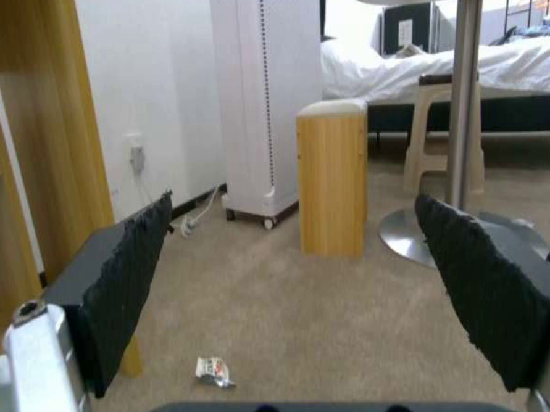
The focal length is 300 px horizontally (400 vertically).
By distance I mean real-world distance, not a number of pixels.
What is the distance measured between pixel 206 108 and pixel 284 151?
64.6cm

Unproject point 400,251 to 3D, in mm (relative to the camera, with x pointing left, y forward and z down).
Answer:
(-460, 1101, 126)

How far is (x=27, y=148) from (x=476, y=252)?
3.176ft

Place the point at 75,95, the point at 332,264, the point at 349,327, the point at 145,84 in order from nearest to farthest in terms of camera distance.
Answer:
1. the point at 75,95
2. the point at 349,327
3. the point at 332,264
4. the point at 145,84

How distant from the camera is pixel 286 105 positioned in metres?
1.385

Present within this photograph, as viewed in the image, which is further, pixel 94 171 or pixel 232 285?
pixel 232 285

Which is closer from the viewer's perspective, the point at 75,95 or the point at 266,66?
the point at 75,95

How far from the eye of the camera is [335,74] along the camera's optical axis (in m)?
2.408

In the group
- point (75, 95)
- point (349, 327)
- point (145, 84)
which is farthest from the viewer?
point (145, 84)

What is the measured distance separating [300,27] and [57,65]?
106.5 cm

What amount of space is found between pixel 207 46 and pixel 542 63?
1.958 m

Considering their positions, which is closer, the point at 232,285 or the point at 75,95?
the point at 75,95

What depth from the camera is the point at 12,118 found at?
765 mm

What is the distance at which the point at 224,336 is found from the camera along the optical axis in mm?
826

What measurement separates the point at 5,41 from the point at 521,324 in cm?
95.9

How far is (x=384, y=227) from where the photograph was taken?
1.289 meters

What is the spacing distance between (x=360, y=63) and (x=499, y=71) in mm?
885

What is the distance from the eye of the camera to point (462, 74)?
93.4 cm

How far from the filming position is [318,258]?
1149mm

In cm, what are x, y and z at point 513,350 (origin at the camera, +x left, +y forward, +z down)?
(-6.3, 7.9, 2.9)

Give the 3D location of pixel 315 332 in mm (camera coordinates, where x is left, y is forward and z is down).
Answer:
(-107, 807, 254)

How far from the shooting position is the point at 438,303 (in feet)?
2.800

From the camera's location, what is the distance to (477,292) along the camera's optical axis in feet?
0.302
